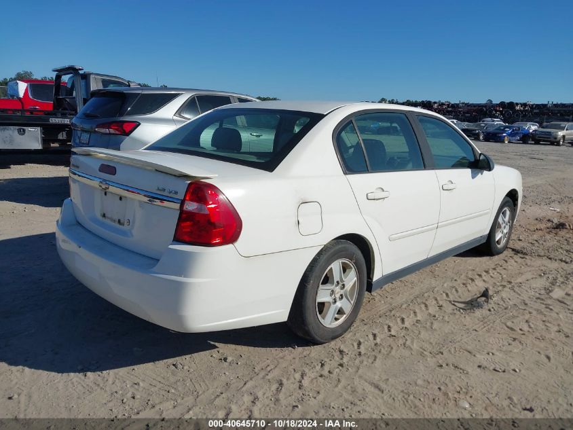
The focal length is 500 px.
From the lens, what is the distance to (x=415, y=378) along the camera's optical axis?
302 cm

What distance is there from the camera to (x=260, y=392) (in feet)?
9.23

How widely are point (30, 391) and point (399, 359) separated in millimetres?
2212

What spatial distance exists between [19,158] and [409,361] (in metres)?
12.2

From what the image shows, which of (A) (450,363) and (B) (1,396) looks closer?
(B) (1,396)

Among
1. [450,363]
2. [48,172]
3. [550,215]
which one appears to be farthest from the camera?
[48,172]

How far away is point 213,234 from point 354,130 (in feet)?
5.01

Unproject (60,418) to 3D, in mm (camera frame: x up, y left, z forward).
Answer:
(-1040, 1160, 2536)

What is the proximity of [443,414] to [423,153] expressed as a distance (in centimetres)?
221

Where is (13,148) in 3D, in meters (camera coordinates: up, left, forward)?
(1.30, 5.34, 9.68)

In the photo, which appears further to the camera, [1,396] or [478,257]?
[478,257]

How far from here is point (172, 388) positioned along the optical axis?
2.84 meters

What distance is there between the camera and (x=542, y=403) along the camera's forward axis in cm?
283

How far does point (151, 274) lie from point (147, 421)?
29.6 inches

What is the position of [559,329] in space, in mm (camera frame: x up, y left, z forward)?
(-865, -2068, 3759)

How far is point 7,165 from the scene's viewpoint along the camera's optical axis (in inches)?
454

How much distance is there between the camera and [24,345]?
10.6 ft

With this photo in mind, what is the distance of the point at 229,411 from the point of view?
8.64 ft

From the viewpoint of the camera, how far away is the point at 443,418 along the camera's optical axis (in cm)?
265

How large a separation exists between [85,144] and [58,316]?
3968 millimetres

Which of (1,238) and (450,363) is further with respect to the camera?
(1,238)

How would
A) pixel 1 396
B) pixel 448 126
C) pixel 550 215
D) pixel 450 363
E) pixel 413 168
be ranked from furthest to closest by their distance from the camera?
pixel 550 215 → pixel 448 126 → pixel 413 168 → pixel 450 363 → pixel 1 396

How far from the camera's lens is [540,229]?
7014 mm
